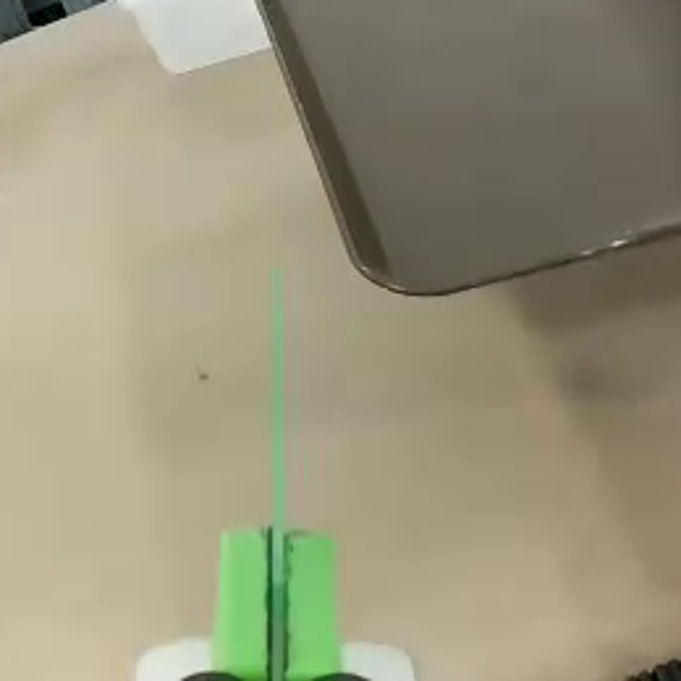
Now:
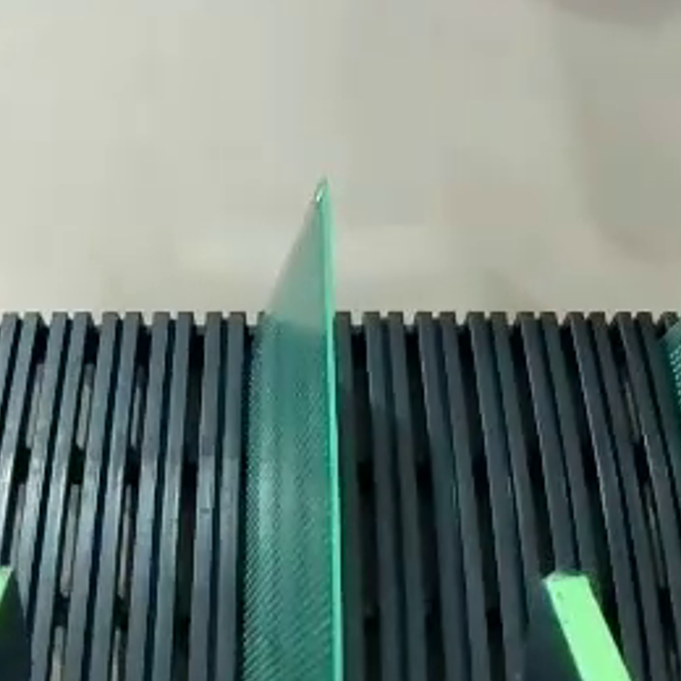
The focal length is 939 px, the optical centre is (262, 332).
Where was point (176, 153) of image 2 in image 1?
[367, 621]
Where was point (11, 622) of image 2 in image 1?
on the gripper
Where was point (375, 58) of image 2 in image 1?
[471, 496]
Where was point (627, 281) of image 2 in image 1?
out of view
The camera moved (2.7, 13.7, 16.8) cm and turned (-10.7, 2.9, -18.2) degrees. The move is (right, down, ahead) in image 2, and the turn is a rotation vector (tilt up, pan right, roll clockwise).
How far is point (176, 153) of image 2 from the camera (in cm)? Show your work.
In image 1: (367, 621)
Lens distortion: too large to triangulate
Estimated depth ≈ 34.7 cm
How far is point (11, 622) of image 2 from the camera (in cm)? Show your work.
In image 1: it moves with the camera, so can't triangulate
Estimated depth ≈ 12.7 cm
